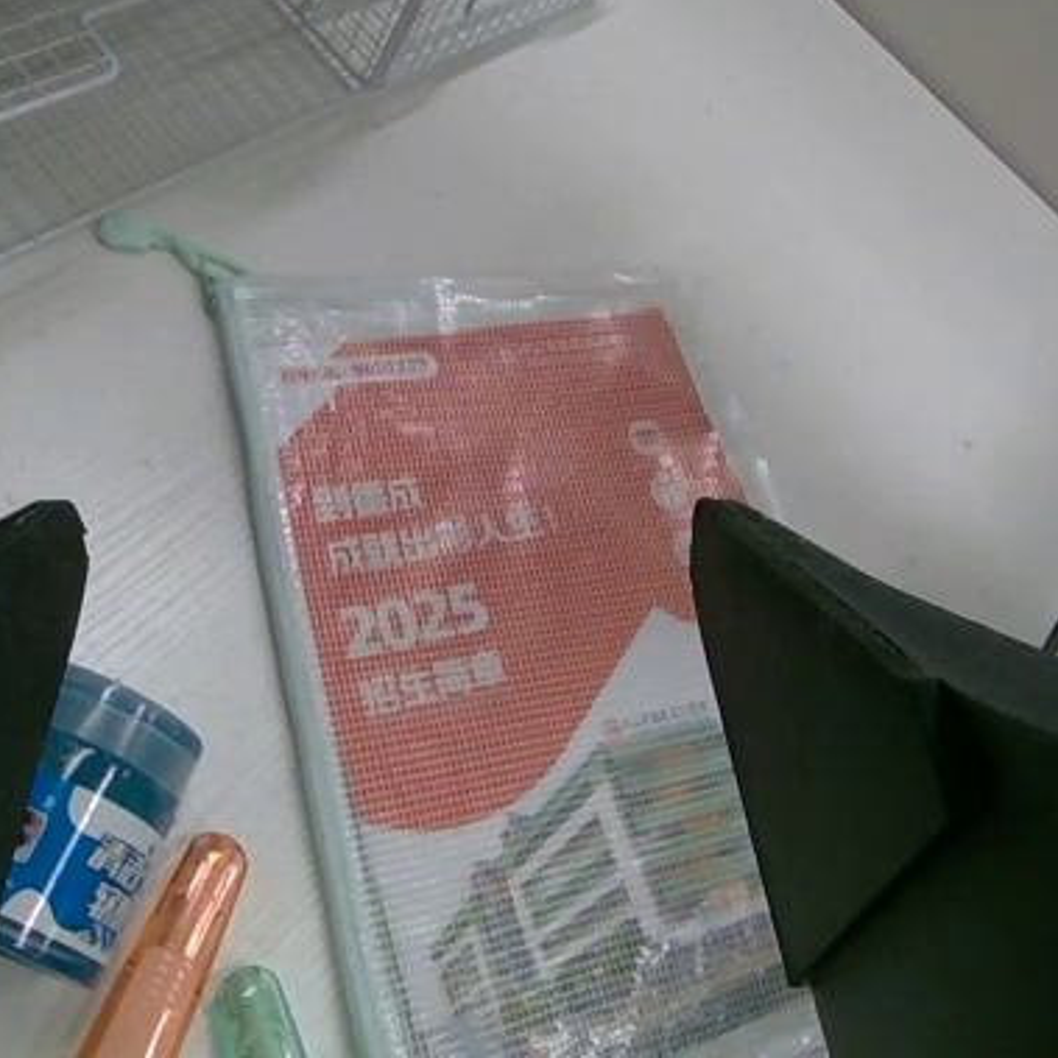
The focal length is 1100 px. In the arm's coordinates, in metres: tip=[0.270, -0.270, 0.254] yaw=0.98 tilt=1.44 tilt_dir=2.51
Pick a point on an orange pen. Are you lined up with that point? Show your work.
Orange pen: pixel (163, 944)
Going straight down, the gripper lands at: (172, 803)
Offset right in the image ≈ 0.006 m
Offset up in the image ≈ -0.034 m
Image right, in the arm's axes = (cos(yaw), sin(yaw)) = (cos(0.98), sin(0.98)) = (0.557, 0.830)
Image up, in the arm's axes = (-sin(yaw), cos(yaw)) = (-0.830, 0.557)
Move = offset right × image right + offset up × image up = 0.006 × (0.557, 0.830) + (-0.034) × (-0.830, 0.557) = (0.032, -0.014) m
New position = tip + move = (0.270, -0.270) + (0.032, -0.014) = (0.302, -0.284) m
Distance to move = √(0.032² + (-0.014)²) = 0.035 m
Lined up (within 0.02 m)? 0.035 ≥ 0.02, so no
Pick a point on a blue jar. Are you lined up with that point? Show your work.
Blue jar: pixel (93, 791)
Going straight down, the gripper lands at: (172, 803)
Offset right in the image ≈ -0.023 m
Offset up in the image ≈ -0.001 m
Image right, in the arm's axes = (cos(yaw), sin(yaw)) = (cos(0.98), sin(0.98)) = (0.557, 0.830)
Image up, in the arm's axes = (-sin(yaw), cos(yaw)) = (-0.830, 0.557)
Move = offset right × image right + offset up × image up = -0.023 × (0.557, 0.830) + (-0.001) × (-0.830, 0.557) = (-0.012, -0.020) m
New position = tip + move = (0.270, -0.270) + (-0.012, -0.020) = (0.258, -0.290) m
Distance to move = √((-0.012)² + (-0.020)²) = 0.023 m
Lined up (within 0.02 m)? 0.023 ≥ 0.02, so no
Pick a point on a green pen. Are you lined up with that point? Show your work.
Green pen: pixel (263, 1017)
Going straight down, the gripper lands at: (172, 803)
Offset right in the image ≈ 0.039 m
Offset up in the image ≈ -0.052 m
Image right, in the arm's axes = (cos(yaw), sin(yaw)) = (cos(0.98), sin(0.98)) = (0.557, 0.830)
Image up, in the arm's axes = (-sin(yaw), cos(yaw)) = (-0.830, 0.557)
Move = offset right × image right + offset up × image up = 0.039 × (0.557, 0.830) + (-0.052) × (-0.830, 0.557) = (0.065, 0.003) m
New position = tip + move = (0.270, -0.270) + (0.065, 0.003) = (0.335, -0.267) m
Distance to move = √(0.065² + 0.003²) = 0.065 m
Lined up (within 0.02 m)? 0.065 ≥ 0.02, so no
